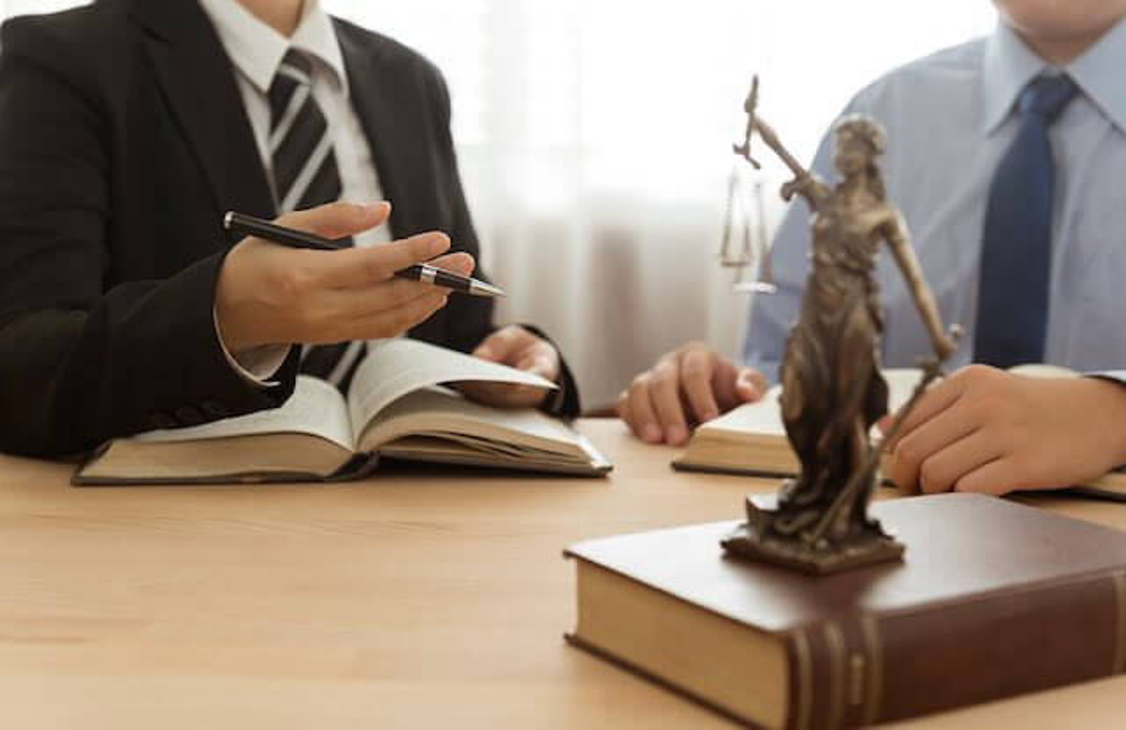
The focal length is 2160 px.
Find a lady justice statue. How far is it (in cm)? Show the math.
Position in the image: (836, 359)
Endpoints: (822, 570), (854, 116)
Span in pixels = √((854 − 822)² + (570 − 116)²) = 455 px
Physical span ≈ 17.6 cm
Distance from the camera = focal length × physical span ÷ span in pixels = 2160 × 17.6 ÷ 455 = 83.6 cm
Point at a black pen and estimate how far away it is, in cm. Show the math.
Position in the image: (333, 247)
Endpoints: (224, 219), (502, 296)
Span in pixels = √((502 − 224)² + (296 − 219)²) = 288 px
Physical span ≈ 14.5 cm
Distance from the camera = focal length × physical span ÷ span in pixels = 2160 × 14.5 ÷ 288 = 108.8 cm
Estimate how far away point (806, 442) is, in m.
0.847
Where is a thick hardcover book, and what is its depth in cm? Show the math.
Position in the image: (359, 428)
Endpoints: (80, 470), (565, 423)
Span in pixels = √((565 − 80)² + (470 − 423)²) = 487 px
Physical span ≈ 26.6 cm
Distance from the camera = focal length × physical span ÷ span in pixels = 2160 × 26.6 ÷ 487 = 118.0 cm
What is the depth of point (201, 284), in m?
1.131
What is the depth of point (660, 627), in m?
0.838
